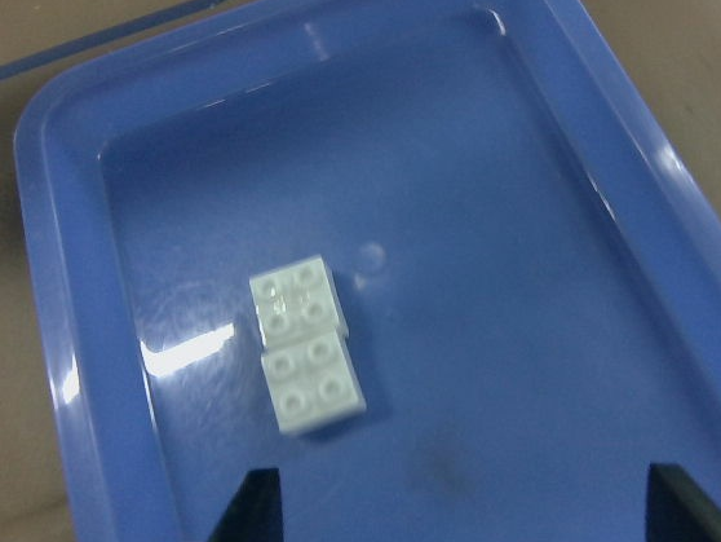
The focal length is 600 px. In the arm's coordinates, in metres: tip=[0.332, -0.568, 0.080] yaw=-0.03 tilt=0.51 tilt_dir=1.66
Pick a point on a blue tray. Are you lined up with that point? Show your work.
Blue tray: at (427, 122)
Where the gripper would land: (462, 490)
Offset right in the image ~ -0.010 m
Offset up in the image ~ 0.170 m
Image right, in the arm's axes = (cos(yaw), sin(yaw)) = (cos(-0.03), sin(-0.03)) = (1.000, -0.030)
Image up, in the arm's axes = (-sin(yaw), cos(yaw)) = (0.030, 1.000)
Move = offset right * image right + offset up * image up = -0.010 * (1.000, -0.030) + 0.170 * (0.030, 1.000) = (-0.005, 0.170) m
Goal = tip + move = (0.332, -0.568) + (-0.005, 0.170) = (0.327, -0.398) m
Length of the move = sqrt((-0.005)**2 + 0.170**2) = 0.170 m
Lined up (within 0.02 m)? 0.170 >= 0.02, so no
